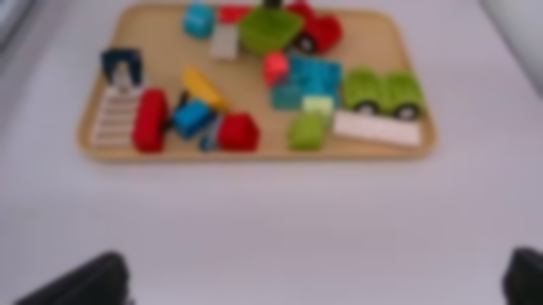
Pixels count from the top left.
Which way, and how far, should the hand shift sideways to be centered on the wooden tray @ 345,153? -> right 2.8 centimeters
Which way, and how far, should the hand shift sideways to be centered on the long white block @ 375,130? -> right 6.2 centimeters
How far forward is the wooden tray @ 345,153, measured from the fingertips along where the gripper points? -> 29.2 centimeters
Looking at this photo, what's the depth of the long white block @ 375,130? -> 43.3 centimeters
